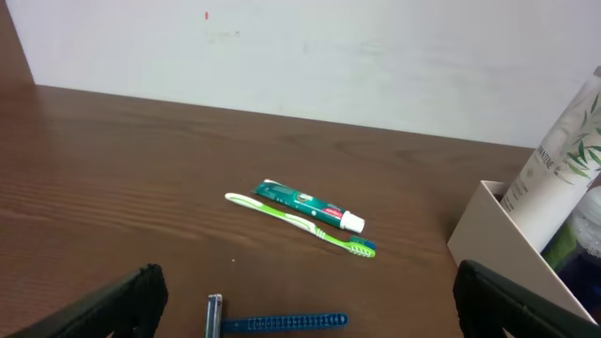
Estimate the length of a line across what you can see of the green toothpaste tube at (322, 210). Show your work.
Physical span ≈ 13.9 cm
Edge pixels: (260, 185), (363, 227)
Span in pixels = √((363 - 260)² + (227 - 185)²) = 111 px
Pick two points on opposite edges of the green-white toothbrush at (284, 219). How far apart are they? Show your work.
Physical span ≈ 18.5 cm
Edge pixels: (226, 198), (374, 252)
Span in pixels = √((374 - 226)² + (252 - 198)²) = 158 px
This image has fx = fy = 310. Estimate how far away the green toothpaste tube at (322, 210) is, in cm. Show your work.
Distance from the camera = focal length · physical span / span in pixels = 310 · 13.9 / 111 = 38.8 cm
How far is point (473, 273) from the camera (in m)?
0.09
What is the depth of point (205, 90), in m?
0.60
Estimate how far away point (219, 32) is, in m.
0.54
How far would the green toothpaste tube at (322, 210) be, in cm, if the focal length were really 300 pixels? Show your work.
Distance from the camera = focal length · physical span / span in pixels = 300 · 13.9 / 111 = 37.6 cm
